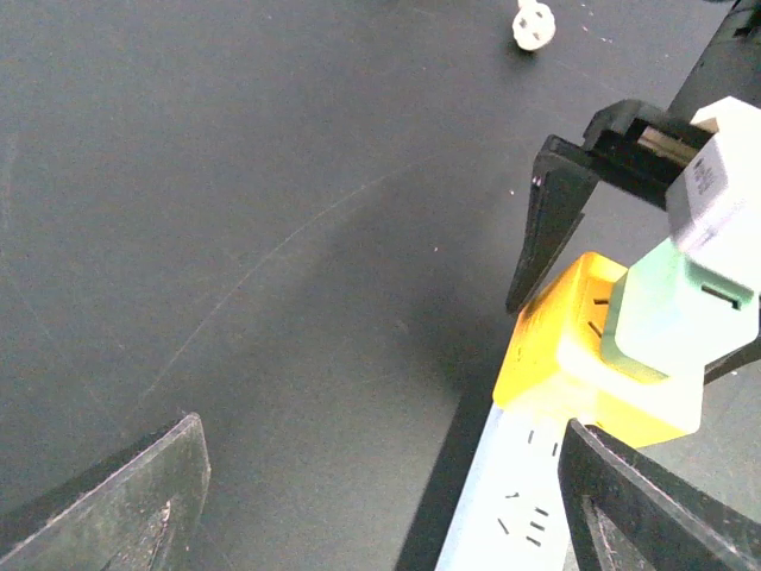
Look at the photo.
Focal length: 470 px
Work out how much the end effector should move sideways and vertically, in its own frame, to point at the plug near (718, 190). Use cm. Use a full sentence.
The in-plane displacement from the gripper axis to the plug near (718, 190) amounts to 8.3 centimeters right and 4.3 centimeters up.
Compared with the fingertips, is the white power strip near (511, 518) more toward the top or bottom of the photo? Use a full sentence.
The white power strip near (511, 518) is nearer the bottom of the photo than the fingertips.
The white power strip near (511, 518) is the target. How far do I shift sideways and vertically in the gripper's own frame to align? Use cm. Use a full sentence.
In the end effector's frame, pointing the fingers straight at the white power strip near (511, 518) calls for a shift of 5.4 centimeters right and 10.1 centimeters down.
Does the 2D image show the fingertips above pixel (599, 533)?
Yes.
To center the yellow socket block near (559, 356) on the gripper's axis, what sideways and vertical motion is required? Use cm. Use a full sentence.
To line the gripper up with the yellow socket block near (559, 356) in its own frame, it should move 6.5 centimeters right and 2.6 centimeters down.
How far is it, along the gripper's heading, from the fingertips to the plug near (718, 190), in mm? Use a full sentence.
In the pointing direction, the distance still to close between the jaws and the plug near (718, 190) is 44 millimeters.
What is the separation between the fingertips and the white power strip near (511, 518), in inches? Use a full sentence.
The separation between the fingertips and the white power strip near (511, 518) measures 5.2 inches.
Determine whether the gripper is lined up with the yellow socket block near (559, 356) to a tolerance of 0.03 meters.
no
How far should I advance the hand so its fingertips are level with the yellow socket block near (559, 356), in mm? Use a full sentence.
In the gripper's forward direction, the gap from the tips to the yellow socket block near (559, 356) measures 74 millimeters.
